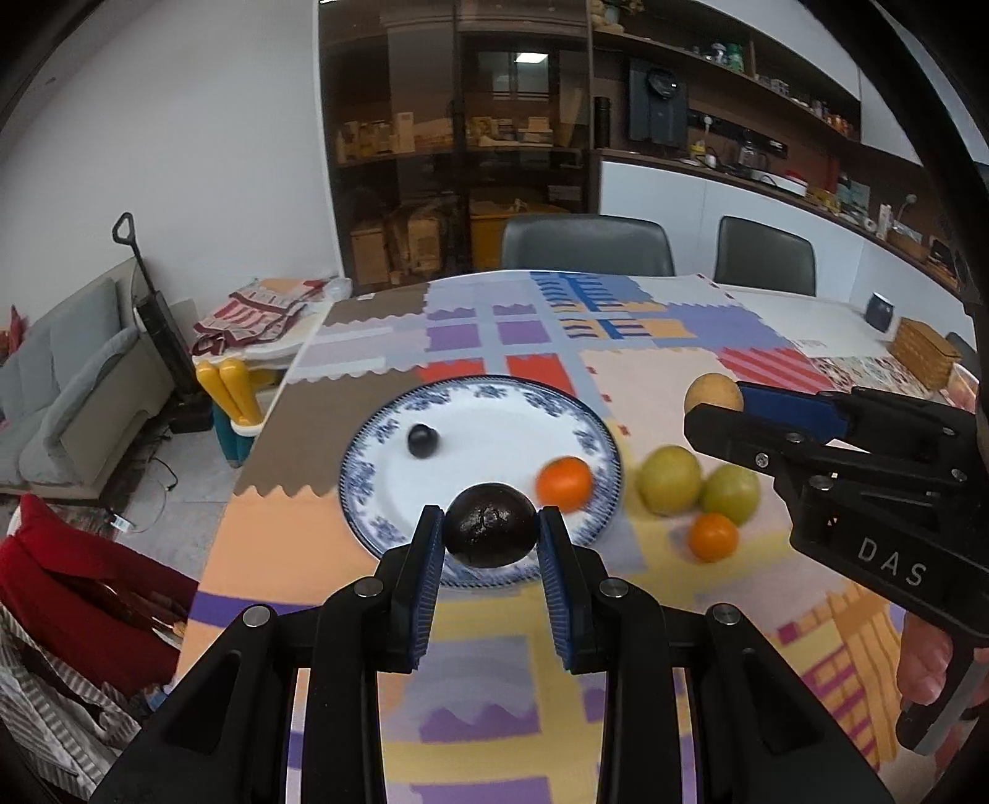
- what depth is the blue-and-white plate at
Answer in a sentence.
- From where the picture was taken, the blue-and-white plate is about 33.1 cm away.
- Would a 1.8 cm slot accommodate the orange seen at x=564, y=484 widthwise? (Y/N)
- N
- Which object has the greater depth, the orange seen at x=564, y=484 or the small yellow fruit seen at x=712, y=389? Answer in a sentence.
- Of the two, the orange seen at x=564, y=484 and the small yellow fruit seen at x=712, y=389, the farther is the orange.
